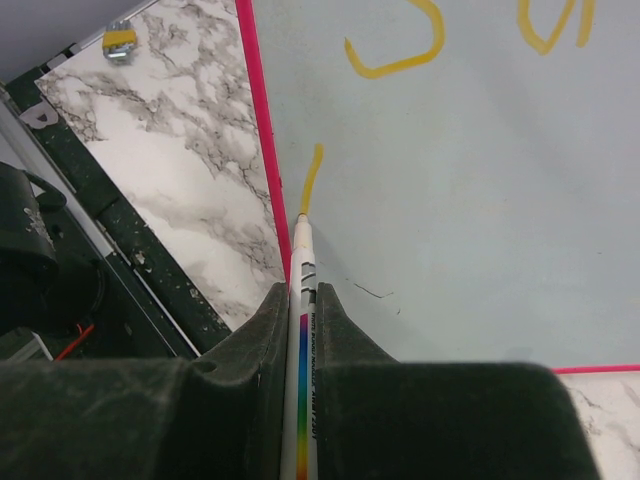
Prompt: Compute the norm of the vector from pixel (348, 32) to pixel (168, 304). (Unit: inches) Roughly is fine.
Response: Somewhere around 10in.

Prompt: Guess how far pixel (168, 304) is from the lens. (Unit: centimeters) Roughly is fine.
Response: Depth: 33cm.

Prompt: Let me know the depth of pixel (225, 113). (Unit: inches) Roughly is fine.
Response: Its depth is about 15in.

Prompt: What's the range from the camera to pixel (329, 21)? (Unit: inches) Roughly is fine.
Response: Its depth is about 5in.

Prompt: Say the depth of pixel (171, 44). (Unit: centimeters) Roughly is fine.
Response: About 41cm from the camera.

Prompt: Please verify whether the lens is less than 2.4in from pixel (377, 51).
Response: no

